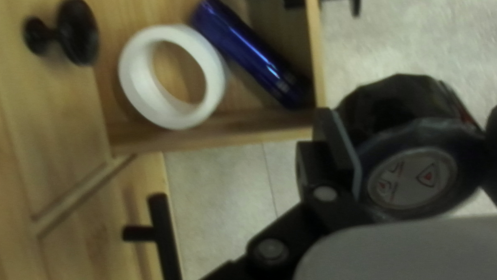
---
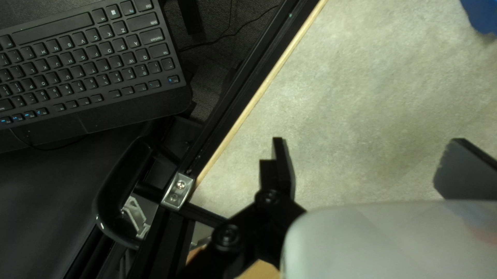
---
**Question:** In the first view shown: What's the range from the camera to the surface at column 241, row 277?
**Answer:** 100 millimetres

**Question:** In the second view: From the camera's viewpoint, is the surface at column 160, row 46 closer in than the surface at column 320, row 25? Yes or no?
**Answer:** no

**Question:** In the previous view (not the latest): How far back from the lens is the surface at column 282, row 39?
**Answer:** 281 millimetres

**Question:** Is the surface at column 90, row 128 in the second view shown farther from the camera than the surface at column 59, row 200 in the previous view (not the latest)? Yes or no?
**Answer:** yes

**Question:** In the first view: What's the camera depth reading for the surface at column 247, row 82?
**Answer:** 295 millimetres

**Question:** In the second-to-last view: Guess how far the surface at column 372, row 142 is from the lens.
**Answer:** 135 millimetres

